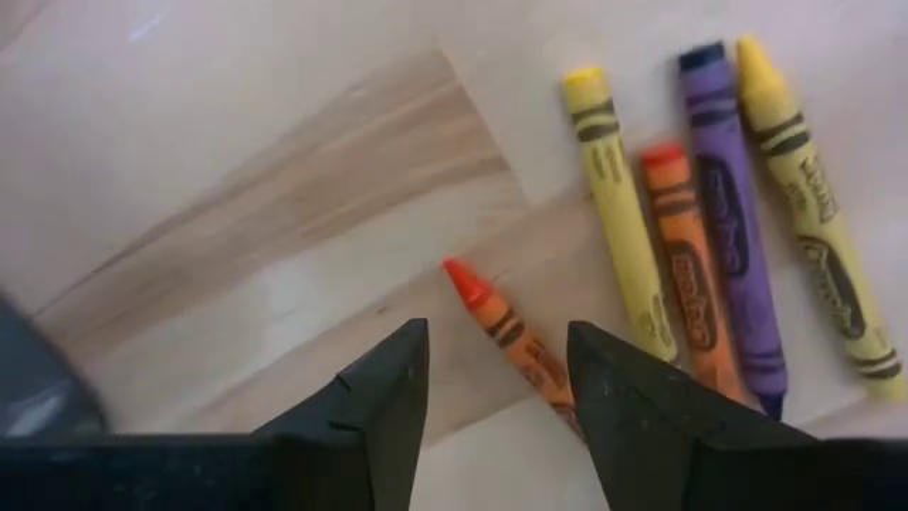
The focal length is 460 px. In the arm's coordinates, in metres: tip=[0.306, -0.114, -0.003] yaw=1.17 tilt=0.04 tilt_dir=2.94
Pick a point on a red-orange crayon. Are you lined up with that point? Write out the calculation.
Red-orange crayon: pixel (490, 320)
Going straight down, the gripper lands at: (500, 337)
Error right in the picture ≈ -0.002 m
Error up in the picture ≈ 0.005 m
Picture right, in the arm's axes = (cos(yaw), sin(yaw)) = (cos(1.17), sin(1.17)) = (0.390, 0.921)
Picture up, in the arm's axes = (-sin(yaw), cos(yaw)) = (-0.921, 0.390)
Move = error right × picture right + error up × picture up = -0.002 × (0.390, 0.921) + 0.005 × (-0.921, 0.390) = (-0.005, 0.000) m
Goal = tip + move = (0.306, -0.114) + (-0.005, 0.000) = (0.301, -0.114) m
Distance to move = √((-0.005)² + 0.000²) = 0.005 m
Lined up (within 0.02 m)? 0.005 < 0.02, so yes
